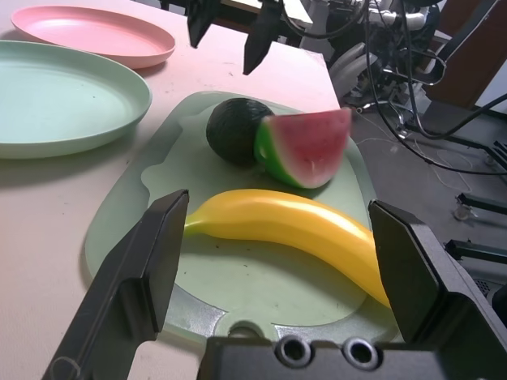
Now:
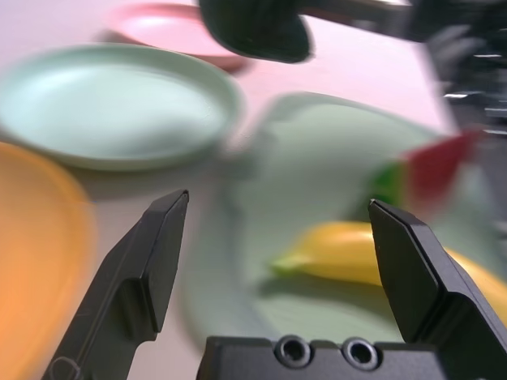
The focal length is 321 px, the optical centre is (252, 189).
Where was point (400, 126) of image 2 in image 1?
hidden
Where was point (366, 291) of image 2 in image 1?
[261, 247]
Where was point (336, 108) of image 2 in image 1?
hidden
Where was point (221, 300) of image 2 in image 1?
hidden
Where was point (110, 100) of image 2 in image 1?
[12, 95]
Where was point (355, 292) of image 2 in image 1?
[252, 248]
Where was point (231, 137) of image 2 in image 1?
[142, 129]
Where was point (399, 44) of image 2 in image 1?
[304, 54]
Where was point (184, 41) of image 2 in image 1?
[95, 43]
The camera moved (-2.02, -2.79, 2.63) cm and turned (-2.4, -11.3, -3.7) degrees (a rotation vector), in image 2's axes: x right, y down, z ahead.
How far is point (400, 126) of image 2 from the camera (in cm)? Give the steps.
Same point in image 1: hidden, so can't triangulate
Estimated depth ≈ 35.5 cm
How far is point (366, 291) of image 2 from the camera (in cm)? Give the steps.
Same point in image 1: (261, 247)
Lens distortion: small
Without the rotation = (261, 247) rotated by (2.4, 11.3, 3.7) degrees = (322, 237)
Shift in y = 237 − 291 = -54 px
Pixels from centre = 237 − 189 = 48 px
Depth = (focal length × move down − pixels from centre × move ahead) / shift = (321 × (-2.79) − 48 × 2.63) / (-54) = (-895.59 − 126.24) / (-54) = -1021.83 / (-54) = 18.9 cm
